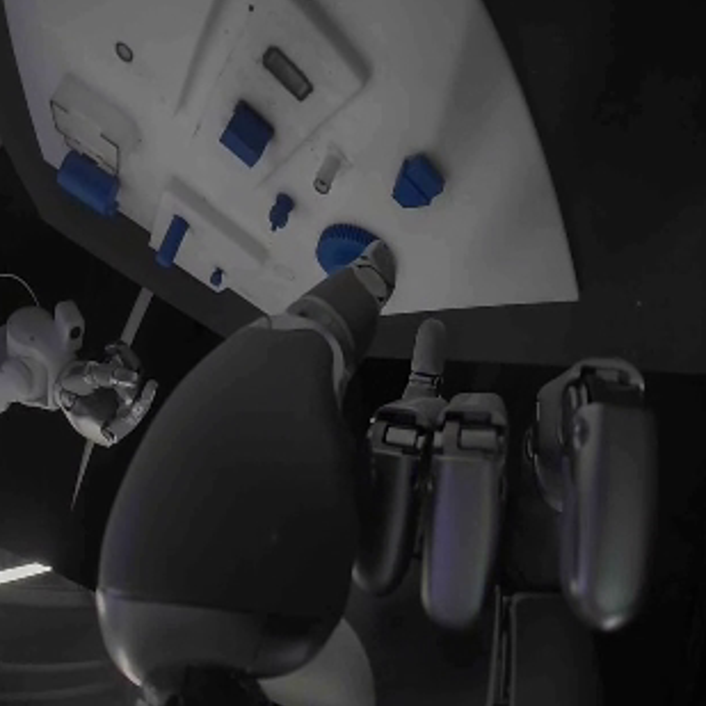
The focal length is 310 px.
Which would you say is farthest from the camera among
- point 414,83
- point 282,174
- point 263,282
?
point 263,282

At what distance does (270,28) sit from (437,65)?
68 millimetres

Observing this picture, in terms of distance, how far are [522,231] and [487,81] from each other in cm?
7.7

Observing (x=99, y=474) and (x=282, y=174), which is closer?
(x=282, y=174)

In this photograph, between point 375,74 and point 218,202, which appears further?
point 218,202

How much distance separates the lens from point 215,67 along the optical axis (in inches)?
4.90

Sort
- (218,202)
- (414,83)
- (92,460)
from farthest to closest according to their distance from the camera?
(92,460) > (218,202) > (414,83)

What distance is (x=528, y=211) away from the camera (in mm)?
142

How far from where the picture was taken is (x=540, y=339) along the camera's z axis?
0.237 m

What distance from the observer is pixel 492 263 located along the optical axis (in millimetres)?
187

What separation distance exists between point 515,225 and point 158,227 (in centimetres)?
31.8

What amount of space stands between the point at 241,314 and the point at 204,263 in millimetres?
191

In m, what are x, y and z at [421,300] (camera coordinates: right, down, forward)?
(0.058, -0.035, 0.255)

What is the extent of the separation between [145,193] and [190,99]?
15.2 centimetres

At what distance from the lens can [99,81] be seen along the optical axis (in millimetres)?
135

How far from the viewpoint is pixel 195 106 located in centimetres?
15.0

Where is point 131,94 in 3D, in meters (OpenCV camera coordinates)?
(-0.144, -0.140, 0.145)

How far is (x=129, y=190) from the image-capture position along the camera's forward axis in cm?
25.1

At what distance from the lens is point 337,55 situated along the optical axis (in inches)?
4.03

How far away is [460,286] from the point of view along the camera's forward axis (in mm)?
220

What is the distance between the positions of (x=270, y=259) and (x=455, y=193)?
0.191 m

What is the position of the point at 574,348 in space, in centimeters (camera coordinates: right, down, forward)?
(18.7, -0.5, 22.2)

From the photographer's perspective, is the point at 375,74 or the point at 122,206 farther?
the point at 122,206
